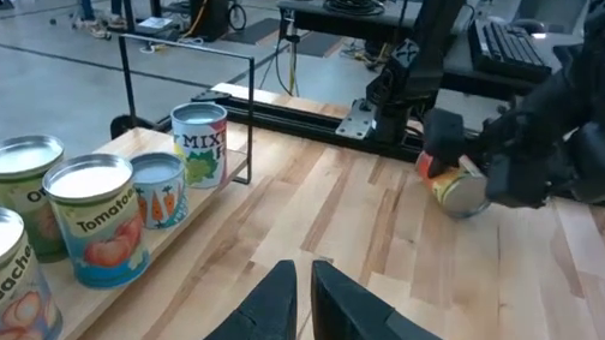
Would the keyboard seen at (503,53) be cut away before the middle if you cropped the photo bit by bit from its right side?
yes
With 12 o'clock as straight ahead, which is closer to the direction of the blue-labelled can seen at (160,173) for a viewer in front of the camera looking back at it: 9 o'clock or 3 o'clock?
3 o'clock
